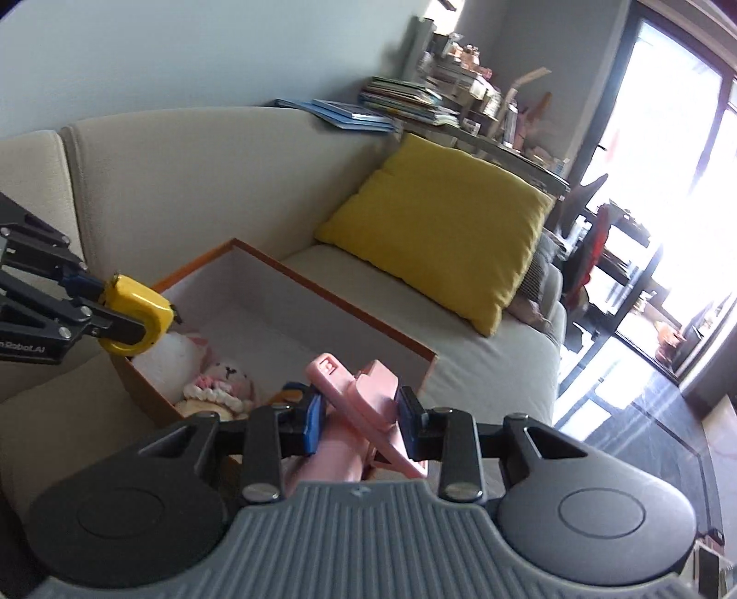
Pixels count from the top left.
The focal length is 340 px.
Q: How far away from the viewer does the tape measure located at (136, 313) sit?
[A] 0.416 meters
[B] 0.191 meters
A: B
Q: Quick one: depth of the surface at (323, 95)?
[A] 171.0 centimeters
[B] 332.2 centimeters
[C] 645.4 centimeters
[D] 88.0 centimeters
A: D
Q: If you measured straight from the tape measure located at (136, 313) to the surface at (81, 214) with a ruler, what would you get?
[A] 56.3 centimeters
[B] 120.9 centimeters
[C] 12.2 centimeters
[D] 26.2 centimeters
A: D
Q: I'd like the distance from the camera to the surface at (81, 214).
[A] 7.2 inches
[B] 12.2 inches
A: B
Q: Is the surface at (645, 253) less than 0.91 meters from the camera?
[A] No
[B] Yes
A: A
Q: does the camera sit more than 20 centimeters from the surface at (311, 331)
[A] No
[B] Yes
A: B
